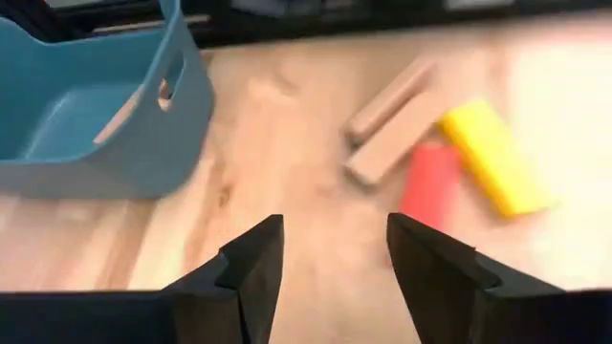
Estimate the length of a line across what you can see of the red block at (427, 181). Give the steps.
Real size ≈ 3.0 cm
Endpoints: (406, 173), (456, 192)
Size in the image = √((456 − 406)² + (192 − 173)²) = 53 px
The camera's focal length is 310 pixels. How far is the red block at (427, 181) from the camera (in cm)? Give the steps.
Distance from the camera = focal length × real size ÷ size in the image = 310 × 3.0 ÷ 53 = 17.5 cm
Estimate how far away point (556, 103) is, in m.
0.200
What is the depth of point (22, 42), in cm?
26.3
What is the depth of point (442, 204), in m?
0.172
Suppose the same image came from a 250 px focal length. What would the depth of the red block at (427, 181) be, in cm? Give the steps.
Distance from the camera = focal length × real size ÷ size in the image = 250 × 3.0 ÷ 53 = 14.2 cm
